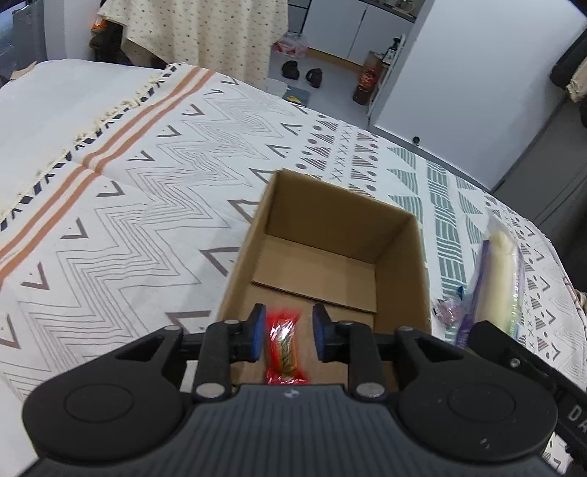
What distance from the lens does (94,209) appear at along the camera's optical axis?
294 mm

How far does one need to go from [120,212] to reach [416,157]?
1.924ft

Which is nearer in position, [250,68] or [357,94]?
[250,68]

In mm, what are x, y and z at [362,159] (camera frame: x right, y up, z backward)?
(137, 161, -489)

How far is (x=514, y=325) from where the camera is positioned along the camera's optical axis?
114 mm

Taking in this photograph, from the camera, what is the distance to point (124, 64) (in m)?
0.868

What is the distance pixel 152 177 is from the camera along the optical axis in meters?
0.349

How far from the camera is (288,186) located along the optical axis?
269mm

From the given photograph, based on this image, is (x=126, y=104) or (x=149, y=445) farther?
(x=126, y=104)

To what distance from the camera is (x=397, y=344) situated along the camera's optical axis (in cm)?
8.8

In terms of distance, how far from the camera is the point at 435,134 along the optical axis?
4.367 ft

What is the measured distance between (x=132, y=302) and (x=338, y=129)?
0.491 meters

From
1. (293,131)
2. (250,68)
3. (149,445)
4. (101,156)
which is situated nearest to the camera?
(149,445)

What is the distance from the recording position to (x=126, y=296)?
240 millimetres

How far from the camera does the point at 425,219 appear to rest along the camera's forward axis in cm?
43.4

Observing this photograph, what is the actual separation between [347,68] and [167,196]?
2516 millimetres

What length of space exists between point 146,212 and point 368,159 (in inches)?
15.64

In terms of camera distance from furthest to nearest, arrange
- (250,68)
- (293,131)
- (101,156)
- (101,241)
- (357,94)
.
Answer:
(357,94)
(250,68)
(293,131)
(101,156)
(101,241)

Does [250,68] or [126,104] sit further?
[250,68]

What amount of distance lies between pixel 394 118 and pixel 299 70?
3.133ft

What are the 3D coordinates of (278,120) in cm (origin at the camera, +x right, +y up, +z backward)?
(-2.4, 24.6, -50.6)

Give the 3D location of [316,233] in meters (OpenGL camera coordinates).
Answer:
(0.030, 0.012, -0.310)

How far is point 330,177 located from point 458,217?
271mm
